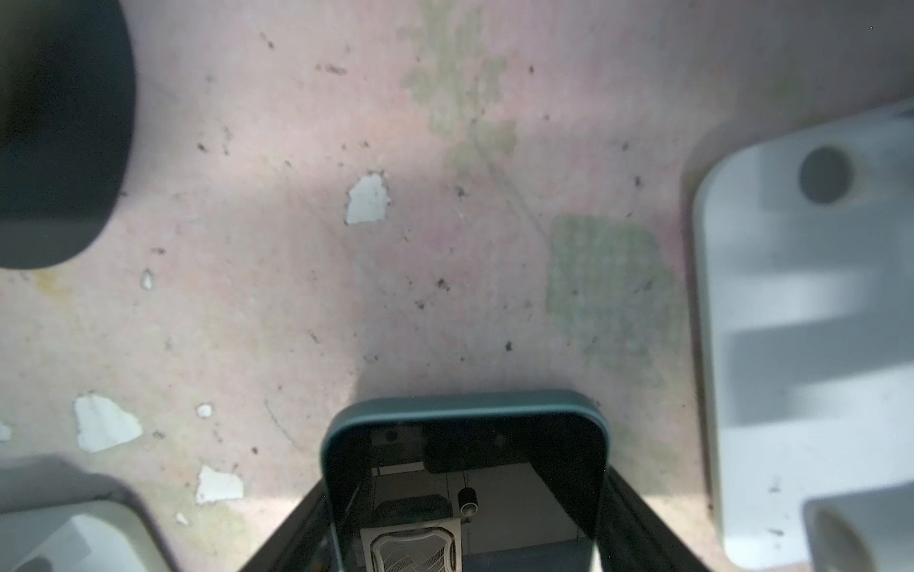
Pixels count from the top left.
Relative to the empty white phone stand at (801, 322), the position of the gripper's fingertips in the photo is lower.
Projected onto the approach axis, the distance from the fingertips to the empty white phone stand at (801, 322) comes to 0.008 m.
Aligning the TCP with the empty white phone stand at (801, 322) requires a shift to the right.
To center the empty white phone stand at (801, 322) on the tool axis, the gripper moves 0.087 m right and 0.046 m up.
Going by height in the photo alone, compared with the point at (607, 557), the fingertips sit higher.
